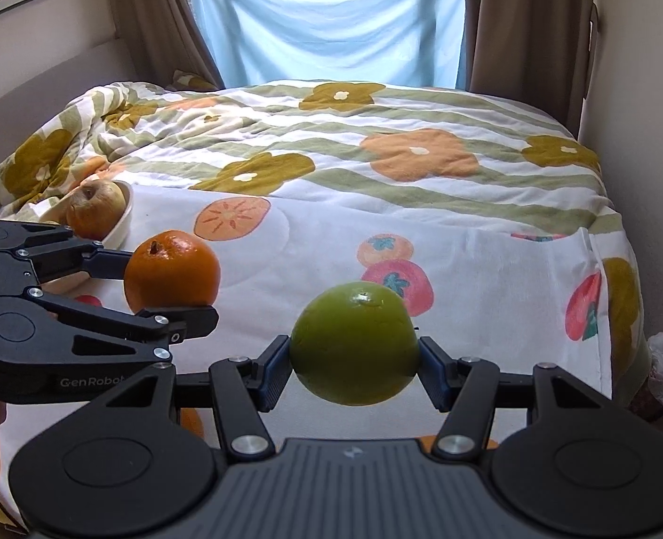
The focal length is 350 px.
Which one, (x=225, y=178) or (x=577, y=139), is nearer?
(x=225, y=178)

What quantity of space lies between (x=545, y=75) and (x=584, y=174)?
0.722m

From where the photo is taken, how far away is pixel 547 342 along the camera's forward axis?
0.220 m

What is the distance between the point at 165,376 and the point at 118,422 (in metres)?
0.025

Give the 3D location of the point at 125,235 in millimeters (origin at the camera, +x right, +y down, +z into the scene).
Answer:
(-235, -37, 349)

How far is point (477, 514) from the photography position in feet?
0.128

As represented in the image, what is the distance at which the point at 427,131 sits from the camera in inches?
34.37

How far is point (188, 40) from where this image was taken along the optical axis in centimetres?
138.9

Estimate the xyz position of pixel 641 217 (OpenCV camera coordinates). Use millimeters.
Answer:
(832, -134, 662)

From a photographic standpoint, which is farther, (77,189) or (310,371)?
(77,189)

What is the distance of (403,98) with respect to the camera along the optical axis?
1.029 metres

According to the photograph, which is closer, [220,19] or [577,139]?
[577,139]

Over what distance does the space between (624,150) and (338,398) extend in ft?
3.741

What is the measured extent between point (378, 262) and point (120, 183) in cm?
34.4

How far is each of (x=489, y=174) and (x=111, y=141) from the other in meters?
1.210

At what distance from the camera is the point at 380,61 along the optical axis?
1364 millimetres

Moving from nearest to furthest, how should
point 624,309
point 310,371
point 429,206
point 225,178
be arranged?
point 310,371
point 624,309
point 429,206
point 225,178

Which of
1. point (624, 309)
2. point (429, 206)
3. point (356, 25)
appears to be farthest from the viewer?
point (356, 25)

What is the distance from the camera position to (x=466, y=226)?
0.586 m

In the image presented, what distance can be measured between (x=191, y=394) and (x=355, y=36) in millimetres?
1628

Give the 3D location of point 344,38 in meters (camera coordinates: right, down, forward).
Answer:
(0.046, -1.032, 1.328)

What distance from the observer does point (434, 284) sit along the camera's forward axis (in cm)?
27.5

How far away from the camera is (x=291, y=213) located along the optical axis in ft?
1.178
